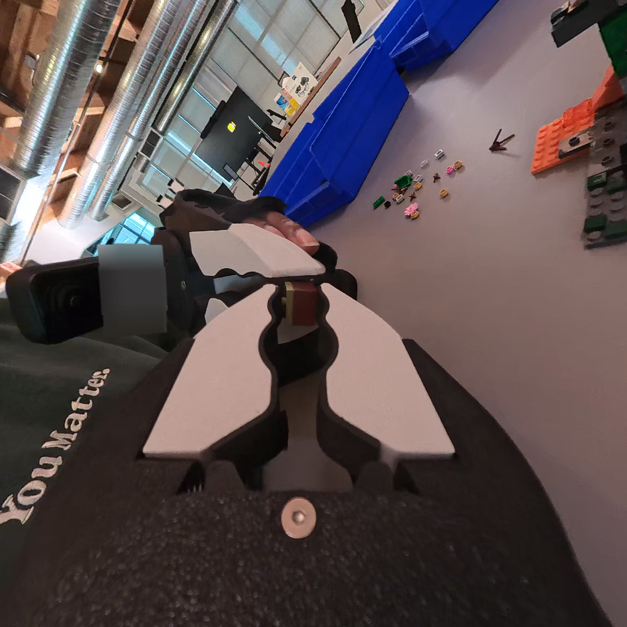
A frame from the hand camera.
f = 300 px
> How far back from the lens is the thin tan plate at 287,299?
That's 13.0 cm.
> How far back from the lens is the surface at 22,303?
That's 15.3 cm.
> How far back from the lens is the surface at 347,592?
That's 4.3 cm.
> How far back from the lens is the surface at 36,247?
That's 419.2 cm.
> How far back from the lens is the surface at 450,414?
That's 7.3 cm.
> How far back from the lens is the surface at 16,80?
That's 304.8 cm.
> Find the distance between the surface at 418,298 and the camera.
Roughly 23.7 cm.
